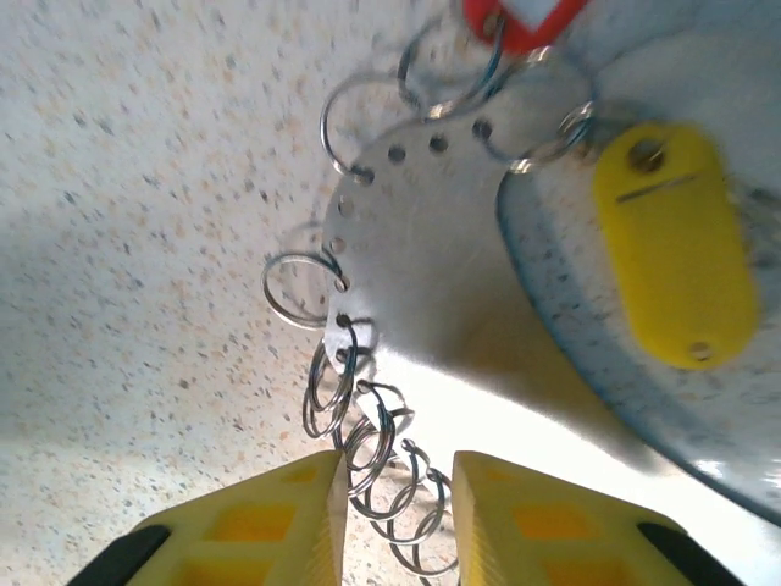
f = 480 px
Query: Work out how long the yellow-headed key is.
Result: I'd put the yellow-headed key at 48 mm.
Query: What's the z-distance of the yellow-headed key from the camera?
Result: Depth: 90 mm.
